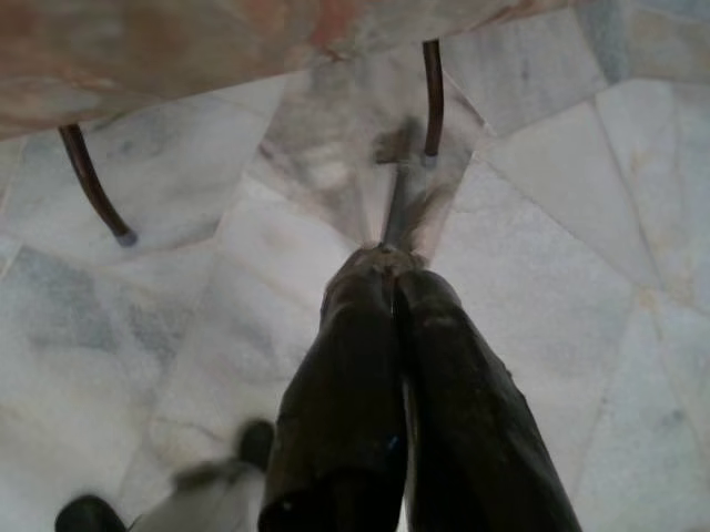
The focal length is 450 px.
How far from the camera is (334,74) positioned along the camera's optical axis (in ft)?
2.406

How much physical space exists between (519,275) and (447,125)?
26.9 centimetres

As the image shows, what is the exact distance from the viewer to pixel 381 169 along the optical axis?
0.713 metres

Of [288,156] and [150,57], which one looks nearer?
[150,57]

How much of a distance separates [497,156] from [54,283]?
2.302ft

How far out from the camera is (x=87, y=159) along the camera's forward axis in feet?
1.724

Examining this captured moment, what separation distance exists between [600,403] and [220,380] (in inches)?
22.84

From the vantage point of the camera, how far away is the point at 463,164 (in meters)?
0.723

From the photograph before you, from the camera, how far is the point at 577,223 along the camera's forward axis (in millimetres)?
729

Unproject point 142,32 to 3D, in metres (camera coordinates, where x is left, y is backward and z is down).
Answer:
(0.162, -0.348, -0.178)

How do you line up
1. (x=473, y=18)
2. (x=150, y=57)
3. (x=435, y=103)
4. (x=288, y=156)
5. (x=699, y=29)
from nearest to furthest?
(x=150, y=57) → (x=473, y=18) → (x=435, y=103) → (x=288, y=156) → (x=699, y=29)

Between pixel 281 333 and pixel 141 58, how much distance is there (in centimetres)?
40.3

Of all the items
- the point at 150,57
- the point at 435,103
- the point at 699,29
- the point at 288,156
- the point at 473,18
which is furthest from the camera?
the point at 699,29

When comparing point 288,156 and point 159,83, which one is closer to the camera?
point 159,83

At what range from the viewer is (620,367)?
69.8cm

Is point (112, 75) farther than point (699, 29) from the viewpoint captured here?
No

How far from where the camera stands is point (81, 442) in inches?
23.93

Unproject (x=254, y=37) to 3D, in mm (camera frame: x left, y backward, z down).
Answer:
(84, -390, -196)

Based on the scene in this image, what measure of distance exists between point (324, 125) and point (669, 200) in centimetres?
60.4

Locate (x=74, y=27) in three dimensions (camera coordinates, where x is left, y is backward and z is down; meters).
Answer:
(0.200, -0.326, -0.170)

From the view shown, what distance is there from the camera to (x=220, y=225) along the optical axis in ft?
2.219

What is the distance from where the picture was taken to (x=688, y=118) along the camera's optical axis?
80.4cm

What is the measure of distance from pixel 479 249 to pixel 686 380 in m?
0.393
